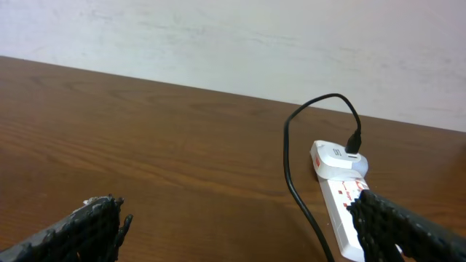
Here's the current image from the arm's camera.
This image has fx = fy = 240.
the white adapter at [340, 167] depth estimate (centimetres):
32.6
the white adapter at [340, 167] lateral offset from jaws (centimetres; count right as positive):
15.1
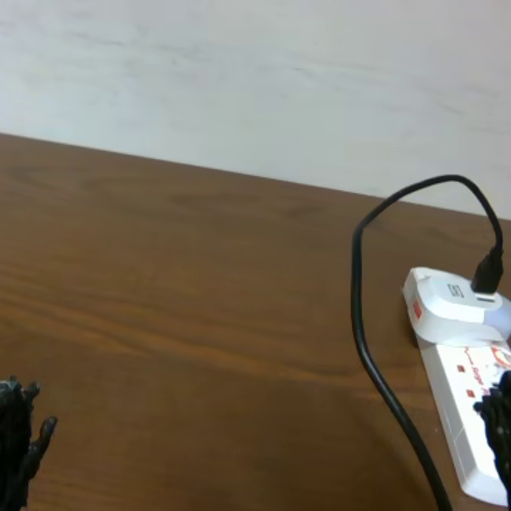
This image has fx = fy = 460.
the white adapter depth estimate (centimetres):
32.7
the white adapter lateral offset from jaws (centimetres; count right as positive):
15.1
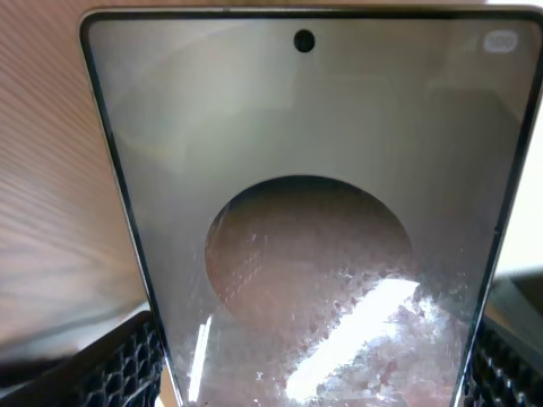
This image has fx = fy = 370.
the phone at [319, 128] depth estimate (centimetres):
7.0
